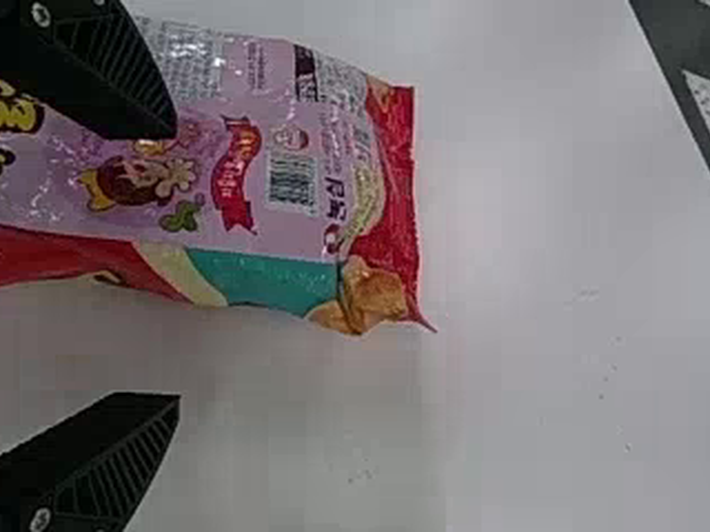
Prompt: How far is the white tabletop at (542, 253) from where the picture was taken?
Response: 12.6 inches

Prompt: How far is pixel (600, 493) from where the picture was taken?
Response: 10.0 inches

Prompt: How far is pixel (500, 307) from where the picture was taken?
Response: 11.3 inches

Prompt: How far is pixel (617, 362) from where the picture was taken?
Response: 11.9 inches

